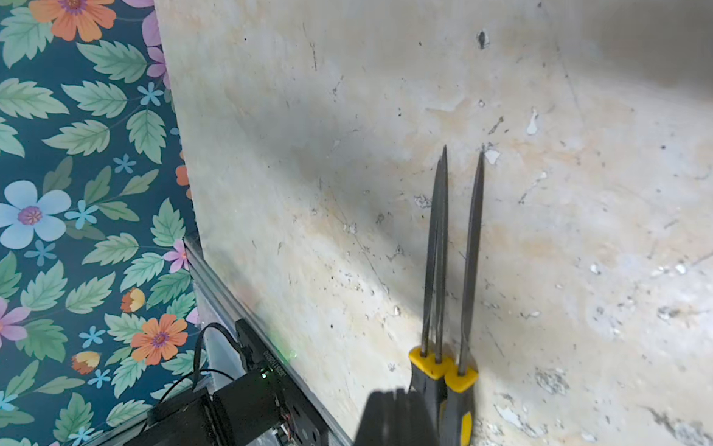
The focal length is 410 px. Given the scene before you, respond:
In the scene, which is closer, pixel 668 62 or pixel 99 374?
pixel 668 62

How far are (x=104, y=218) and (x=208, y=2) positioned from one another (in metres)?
0.406

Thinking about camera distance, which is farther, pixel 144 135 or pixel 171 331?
pixel 171 331

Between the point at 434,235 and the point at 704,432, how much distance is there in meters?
0.127

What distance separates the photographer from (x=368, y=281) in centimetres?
28.6

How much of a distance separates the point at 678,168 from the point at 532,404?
129mm

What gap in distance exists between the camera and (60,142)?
57.2 centimetres

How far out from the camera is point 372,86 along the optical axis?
0.730ft

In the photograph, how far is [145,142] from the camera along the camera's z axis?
2.065ft

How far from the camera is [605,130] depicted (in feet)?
0.444

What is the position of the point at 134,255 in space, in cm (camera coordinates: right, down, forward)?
(-34.8, 4.4, 68.3)

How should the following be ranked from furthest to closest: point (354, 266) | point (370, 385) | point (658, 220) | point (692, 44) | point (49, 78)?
point (49, 78), point (370, 385), point (354, 266), point (658, 220), point (692, 44)

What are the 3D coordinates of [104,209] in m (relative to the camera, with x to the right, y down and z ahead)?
(-0.369, -0.023, 0.632)

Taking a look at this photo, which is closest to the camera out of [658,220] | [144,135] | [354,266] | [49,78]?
[658,220]

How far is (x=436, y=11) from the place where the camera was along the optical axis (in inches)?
6.83

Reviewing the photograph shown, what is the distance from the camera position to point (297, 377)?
451mm

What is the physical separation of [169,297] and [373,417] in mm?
735

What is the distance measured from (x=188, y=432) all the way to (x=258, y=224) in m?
0.200

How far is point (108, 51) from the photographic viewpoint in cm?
56.2

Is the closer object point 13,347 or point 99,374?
point 13,347

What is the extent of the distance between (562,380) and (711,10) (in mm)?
146

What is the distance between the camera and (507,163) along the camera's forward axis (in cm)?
17.0

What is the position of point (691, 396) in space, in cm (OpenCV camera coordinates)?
(11.9, 5.7, 14.3)
